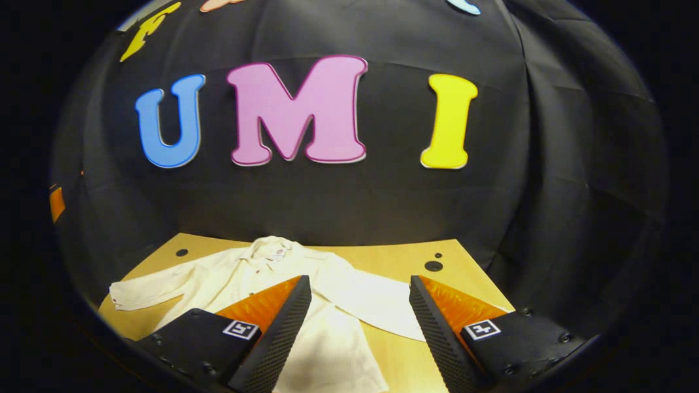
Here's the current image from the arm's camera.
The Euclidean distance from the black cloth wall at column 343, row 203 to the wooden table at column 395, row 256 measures 0.25 m.
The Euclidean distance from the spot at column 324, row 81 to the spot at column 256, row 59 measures 0.20 m.
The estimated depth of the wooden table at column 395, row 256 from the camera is 0.62 m.
